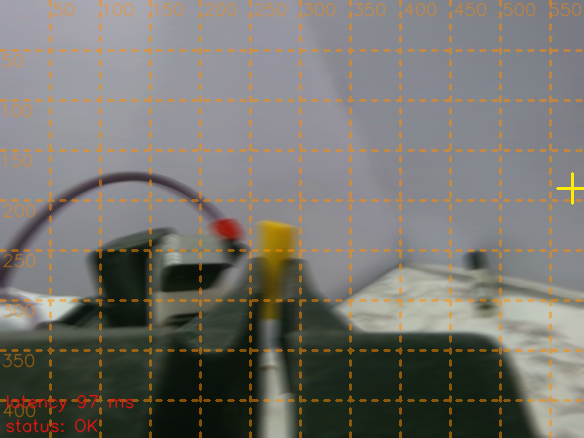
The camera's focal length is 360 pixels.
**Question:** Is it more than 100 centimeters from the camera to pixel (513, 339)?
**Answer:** no

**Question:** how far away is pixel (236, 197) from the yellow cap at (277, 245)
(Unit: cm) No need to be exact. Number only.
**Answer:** 66

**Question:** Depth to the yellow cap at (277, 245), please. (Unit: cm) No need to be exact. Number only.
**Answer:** 14

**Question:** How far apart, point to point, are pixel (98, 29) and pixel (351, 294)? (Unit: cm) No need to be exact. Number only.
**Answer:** 79

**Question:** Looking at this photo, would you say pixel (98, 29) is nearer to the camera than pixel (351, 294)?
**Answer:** yes

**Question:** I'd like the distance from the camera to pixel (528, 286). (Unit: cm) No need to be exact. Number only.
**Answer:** 64

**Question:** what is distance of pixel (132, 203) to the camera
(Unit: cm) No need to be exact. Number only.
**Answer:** 70

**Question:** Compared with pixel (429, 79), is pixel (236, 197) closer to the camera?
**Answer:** no

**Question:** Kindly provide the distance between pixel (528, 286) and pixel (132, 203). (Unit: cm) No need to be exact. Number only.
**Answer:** 75

